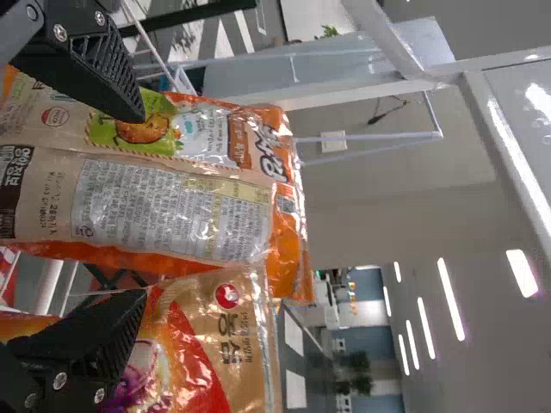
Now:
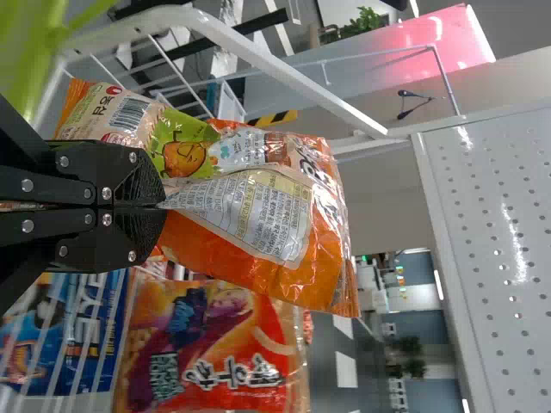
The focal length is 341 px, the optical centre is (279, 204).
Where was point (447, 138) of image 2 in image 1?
[528, 78]
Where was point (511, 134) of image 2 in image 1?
out of view
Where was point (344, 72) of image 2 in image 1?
[313, 71]
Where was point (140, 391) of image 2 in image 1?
out of view
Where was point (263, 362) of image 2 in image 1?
out of view
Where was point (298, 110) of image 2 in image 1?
hidden
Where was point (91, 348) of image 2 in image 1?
out of view
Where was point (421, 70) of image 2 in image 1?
hidden
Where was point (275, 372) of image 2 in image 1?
out of view
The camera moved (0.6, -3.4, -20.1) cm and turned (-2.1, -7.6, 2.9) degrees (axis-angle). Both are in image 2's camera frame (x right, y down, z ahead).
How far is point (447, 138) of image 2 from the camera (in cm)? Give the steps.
Match in image 1: (528, 78)
Lens distortion: small
Corrected for the turn = (528, 78) rotated by (2.1, 7.6, -2.9) degrees = (602, 32)
Parallax in x = 602 − 447 = 155 px
Pixels from centre = 602 − 279 = 323 px
Depth = (focal length × move right − pixels from centre × move ahead) ÷ parallax = (341 × 0.6 − 323 × (-20.1)) ÷ 155 = (204.6 − (-6492.3)) ÷ 155 = 6696.9 ÷ 155 = 43.2 cm
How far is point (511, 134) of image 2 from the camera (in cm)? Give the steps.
Match in image 1: out of view, so can't triangulate
Estimated depth ≈ 40.4 cm
